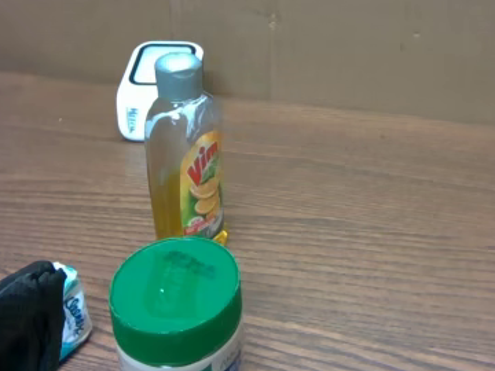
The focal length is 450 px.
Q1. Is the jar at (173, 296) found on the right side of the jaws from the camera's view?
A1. No

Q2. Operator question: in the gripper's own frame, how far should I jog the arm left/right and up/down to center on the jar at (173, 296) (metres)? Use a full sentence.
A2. The sideways and vertical offset from the gripper's axis to the jar at (173, 296) is 0.060 metres to the left and 0.093 metres down.

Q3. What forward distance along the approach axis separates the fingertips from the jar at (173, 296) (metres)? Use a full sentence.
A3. Measured along the approach axis, the fingertips are short of the jar at (173, 296) by 0.087 metres.

